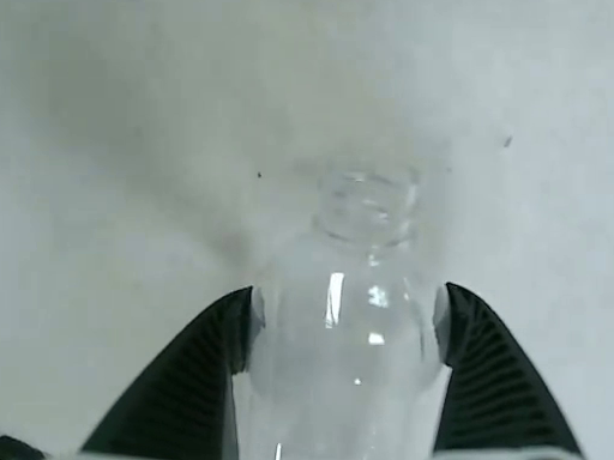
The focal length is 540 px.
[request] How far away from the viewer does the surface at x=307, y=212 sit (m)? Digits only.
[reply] 0.134
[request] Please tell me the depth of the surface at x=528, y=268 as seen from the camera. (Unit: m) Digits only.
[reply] 0.132
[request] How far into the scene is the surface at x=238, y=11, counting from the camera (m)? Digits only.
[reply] 0.117
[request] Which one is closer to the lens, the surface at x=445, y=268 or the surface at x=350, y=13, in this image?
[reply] surface at x=350, y=13
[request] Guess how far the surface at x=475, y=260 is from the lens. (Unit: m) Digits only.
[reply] 0.133
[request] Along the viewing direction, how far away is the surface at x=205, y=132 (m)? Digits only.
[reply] 0.132
